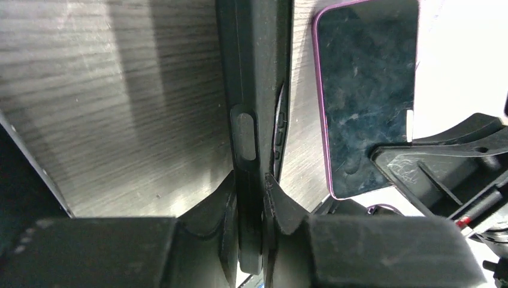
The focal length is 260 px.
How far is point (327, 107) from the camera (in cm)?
18.7
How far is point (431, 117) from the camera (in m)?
0.61
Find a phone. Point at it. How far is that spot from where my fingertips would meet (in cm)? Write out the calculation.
Where the fingertips would meet: at (248, 176), depth ≈ 14.9 cm
Phone: at (364, 29), depth ≈ 16.9 cm
Forward = object depth - fingertip depth = 16.9 - 14.9 = 2.0 cm
Right of the fingertips ≈ 7.6 cm
Down from the fingertips ≈ -9.4 cm
Total distance = sqrt(forward^2 + right^2 + down^2) = sqrt(2.0^2 + 7.6^2 + (-9.4)^2) = 12.3 cm
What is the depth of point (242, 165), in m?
0.10
